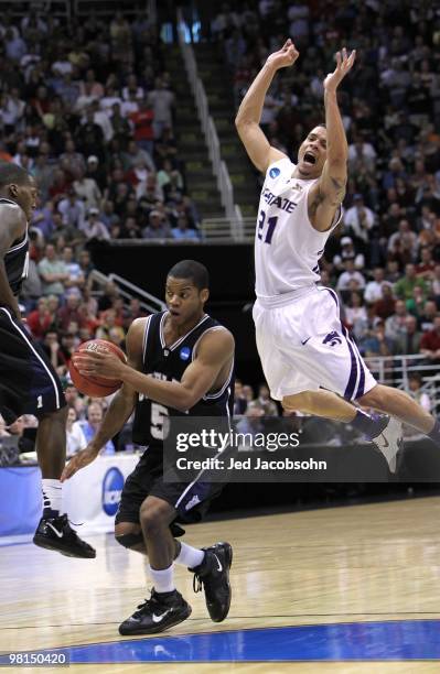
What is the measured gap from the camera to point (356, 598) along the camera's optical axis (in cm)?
783

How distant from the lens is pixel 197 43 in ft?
82.6

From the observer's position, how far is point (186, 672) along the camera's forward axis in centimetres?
554

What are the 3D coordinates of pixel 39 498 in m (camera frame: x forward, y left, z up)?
(13.05, 1.91, -1.70)

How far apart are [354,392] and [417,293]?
37.3 feet

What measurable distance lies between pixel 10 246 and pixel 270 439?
9408 millimetres

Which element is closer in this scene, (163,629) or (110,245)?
(163,629)

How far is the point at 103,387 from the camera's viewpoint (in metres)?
6.22

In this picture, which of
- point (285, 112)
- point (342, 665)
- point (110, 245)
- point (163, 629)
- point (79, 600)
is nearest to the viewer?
point (342, 665)

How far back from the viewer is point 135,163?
20250mm

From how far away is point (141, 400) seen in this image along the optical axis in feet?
22.5

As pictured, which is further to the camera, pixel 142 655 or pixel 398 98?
pixel 398 98

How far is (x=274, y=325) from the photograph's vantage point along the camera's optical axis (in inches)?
281

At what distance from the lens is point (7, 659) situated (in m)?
5.99

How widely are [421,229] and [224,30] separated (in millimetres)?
7125

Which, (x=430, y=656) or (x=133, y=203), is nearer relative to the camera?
(x=430, y=656)

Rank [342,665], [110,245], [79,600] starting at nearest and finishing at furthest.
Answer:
[342,665]
[79,600]
[110,245]

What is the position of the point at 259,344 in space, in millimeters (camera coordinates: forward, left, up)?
(7289, -234, -42)

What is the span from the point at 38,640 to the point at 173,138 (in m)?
15.9

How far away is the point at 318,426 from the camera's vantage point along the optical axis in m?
15.5

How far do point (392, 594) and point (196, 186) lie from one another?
14828mm

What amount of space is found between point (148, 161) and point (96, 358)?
14.8 metres

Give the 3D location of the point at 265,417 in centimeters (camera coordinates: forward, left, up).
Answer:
(1549, -57, -102)
